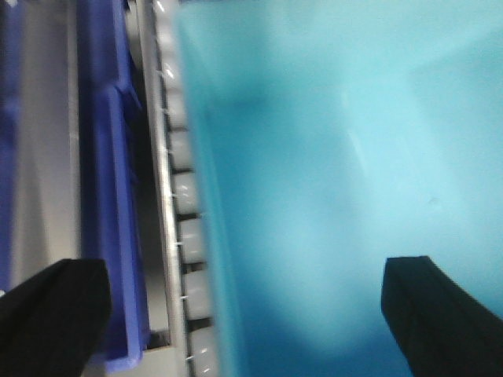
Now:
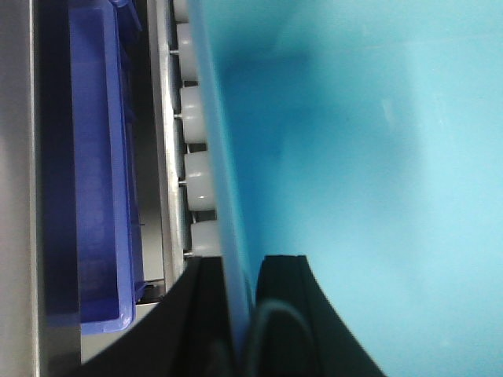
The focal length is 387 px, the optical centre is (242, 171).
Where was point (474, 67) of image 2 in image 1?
[381, 108]
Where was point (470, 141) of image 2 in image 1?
[383, 156]
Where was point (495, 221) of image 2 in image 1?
[406, 208]
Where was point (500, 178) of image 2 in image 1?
[405, 178]
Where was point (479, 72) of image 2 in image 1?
[384, 111]
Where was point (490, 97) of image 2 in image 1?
[393, 127]
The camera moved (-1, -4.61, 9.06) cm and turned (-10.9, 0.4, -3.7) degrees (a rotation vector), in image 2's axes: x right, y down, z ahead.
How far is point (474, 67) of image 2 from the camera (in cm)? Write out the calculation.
In image 1: (381, 108)
Lens distortion: small
Without the rotation = (381, 108) rotated by (10.9, -0.4, 3.7) degrees = (391, 39)
Shift in x = 391 - 474 = -83 px
Pixels from centre = 391 - 242 = 149 px
Depth = (focal length * move right - pixels from centre * move ahead) / shift = (387 * (-1) - 149 * 9.06) / (-83) = (-387 - 1349.94) / (-83) = -1736.94 / (-83) = 20.9 cm
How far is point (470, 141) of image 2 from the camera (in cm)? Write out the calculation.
In image 1: (383, 156)
Lens distortion: small
Without the rotation = (383, 156) rotated by (10.9, -0.4, 3.7) degrees = (386, 90)
Shift in x = 386 - 470 = -84 px
Pixels from centre = 386 - 242 = 144 px
Depth = (focal length * move right - pixels from centre * move ahead) / shift = (387 * (-1) - 144 * 9.06) / (-84) = (-387 - 1304.64) / (-84) = -1691.64 / (-84) = 20.1 cm
